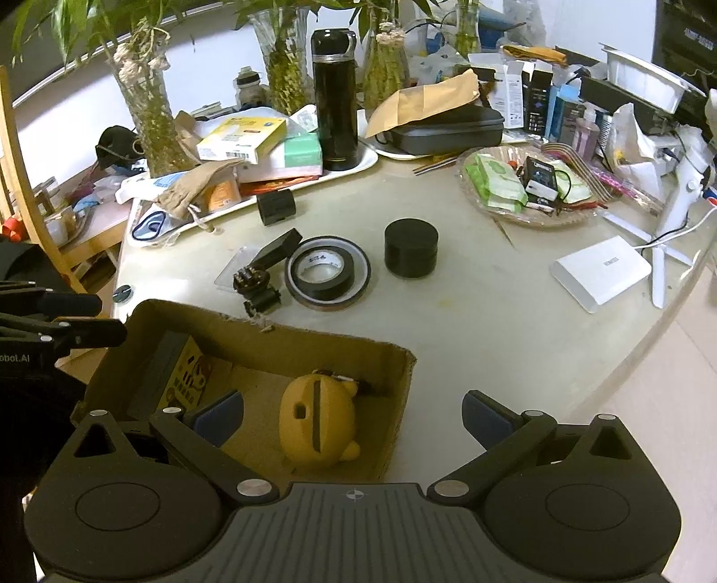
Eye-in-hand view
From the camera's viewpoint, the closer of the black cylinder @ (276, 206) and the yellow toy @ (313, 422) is the yellow toy.
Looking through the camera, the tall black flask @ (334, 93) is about 0.426 m away.
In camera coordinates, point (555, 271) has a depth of 0.345 m.
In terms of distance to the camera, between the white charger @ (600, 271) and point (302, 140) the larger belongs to point (302, 140).
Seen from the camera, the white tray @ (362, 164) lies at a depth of 0.525 m.
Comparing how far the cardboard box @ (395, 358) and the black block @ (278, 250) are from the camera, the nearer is the cardboard box.
